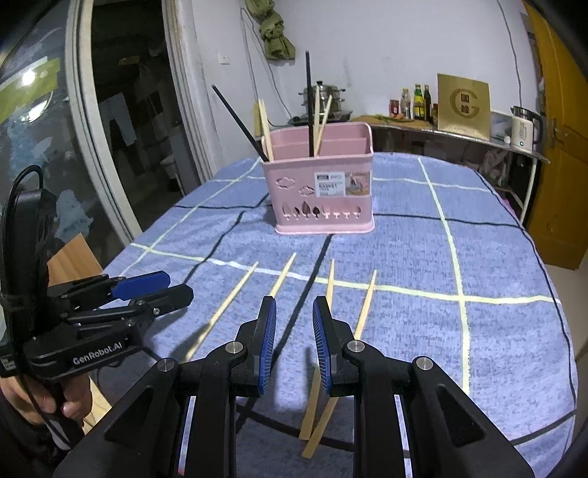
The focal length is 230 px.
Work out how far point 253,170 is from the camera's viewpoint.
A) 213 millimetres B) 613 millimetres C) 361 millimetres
B)
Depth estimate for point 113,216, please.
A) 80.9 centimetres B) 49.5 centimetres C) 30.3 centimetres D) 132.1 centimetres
A)
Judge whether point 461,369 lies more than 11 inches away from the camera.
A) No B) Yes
A)
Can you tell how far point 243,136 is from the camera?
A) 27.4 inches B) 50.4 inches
B)
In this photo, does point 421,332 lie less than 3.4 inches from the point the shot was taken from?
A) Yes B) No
B)
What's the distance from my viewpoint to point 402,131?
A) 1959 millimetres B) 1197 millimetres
B)
